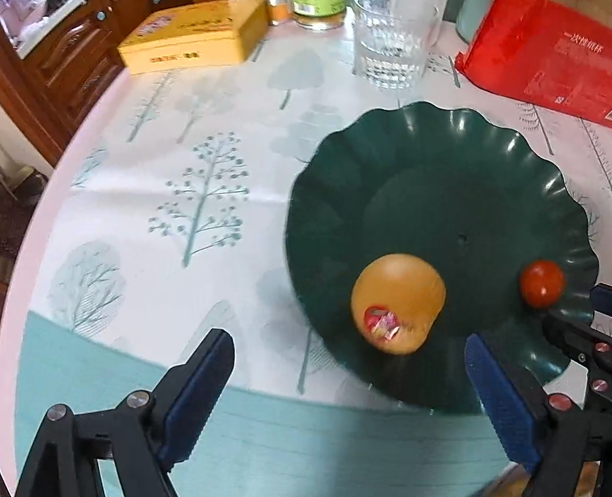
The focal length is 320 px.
[request] What's the depth of the surface at (192, 496) in this frame?
[reply] 16.3 cm
[request] how about the surface at (242, 210), is it farther than 10 cm from the camera
Answer yes or no.
[reply] yes
[request] The surface at (288, 425) — depth?
[reply] 18.2 cm
[request] Which of the surface at (146, 229) and the surface at (188, 51) is at the front, depth-wise?
[reply] the surface at (146, 229)
